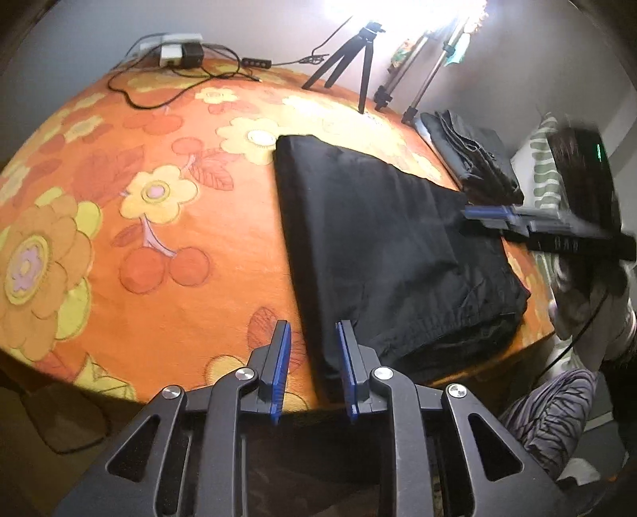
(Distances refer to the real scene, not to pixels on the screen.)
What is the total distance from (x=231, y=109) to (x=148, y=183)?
0.17 metres

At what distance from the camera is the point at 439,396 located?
66mm

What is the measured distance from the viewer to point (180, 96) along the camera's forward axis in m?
0.25

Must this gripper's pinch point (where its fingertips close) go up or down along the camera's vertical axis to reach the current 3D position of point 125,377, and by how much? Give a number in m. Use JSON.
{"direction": "down", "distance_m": 0.030}

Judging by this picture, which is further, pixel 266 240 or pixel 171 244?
pixel 266 240

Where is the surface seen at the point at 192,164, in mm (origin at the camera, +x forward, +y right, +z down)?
(194, -112, -90)

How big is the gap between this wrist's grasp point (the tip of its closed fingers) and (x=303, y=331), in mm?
26

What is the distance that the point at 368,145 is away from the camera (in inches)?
13.36

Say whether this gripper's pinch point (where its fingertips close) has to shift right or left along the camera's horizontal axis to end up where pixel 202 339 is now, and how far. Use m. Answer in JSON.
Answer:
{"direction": "left", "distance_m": 0.065}

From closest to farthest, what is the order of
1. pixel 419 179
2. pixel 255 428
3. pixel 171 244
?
pixel 255 428 < pixel 171 244 < pixel 419 179

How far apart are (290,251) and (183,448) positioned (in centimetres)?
14.7

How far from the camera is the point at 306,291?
162 mm

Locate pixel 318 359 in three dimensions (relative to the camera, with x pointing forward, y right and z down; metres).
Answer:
(0.140, 0.003, 0.058)

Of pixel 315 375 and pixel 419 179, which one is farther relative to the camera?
pixel 419 179

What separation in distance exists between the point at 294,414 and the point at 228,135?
26.6 centimetres

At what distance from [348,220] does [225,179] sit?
113mm

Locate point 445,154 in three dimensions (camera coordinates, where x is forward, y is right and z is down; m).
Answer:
(0.427, 0.277, -0.227)

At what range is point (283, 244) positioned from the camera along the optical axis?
18.5cm

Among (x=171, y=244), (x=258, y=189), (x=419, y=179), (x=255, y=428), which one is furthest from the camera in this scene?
(x=419, y=179)

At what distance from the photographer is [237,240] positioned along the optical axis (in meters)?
0.17

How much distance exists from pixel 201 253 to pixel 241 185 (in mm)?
78

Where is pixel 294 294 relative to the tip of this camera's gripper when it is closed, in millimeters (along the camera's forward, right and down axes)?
(37, -13, -13)

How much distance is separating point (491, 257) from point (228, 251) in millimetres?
340

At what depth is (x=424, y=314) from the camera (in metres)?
0.18

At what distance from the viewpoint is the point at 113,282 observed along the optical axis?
0.396 ft

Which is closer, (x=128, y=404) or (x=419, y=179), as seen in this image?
(x=128, y=404)

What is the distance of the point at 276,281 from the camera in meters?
0.17
